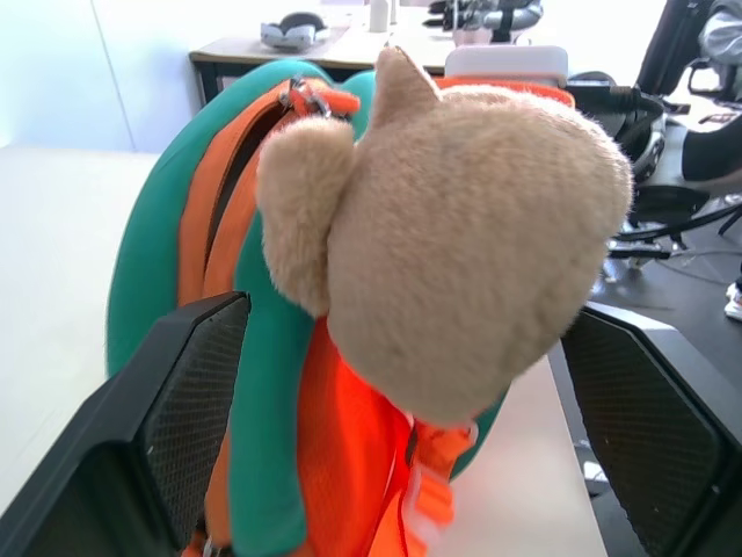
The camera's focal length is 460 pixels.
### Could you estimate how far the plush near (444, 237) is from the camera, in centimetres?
roughly 7.9cm

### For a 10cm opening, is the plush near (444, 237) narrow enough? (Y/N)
Y

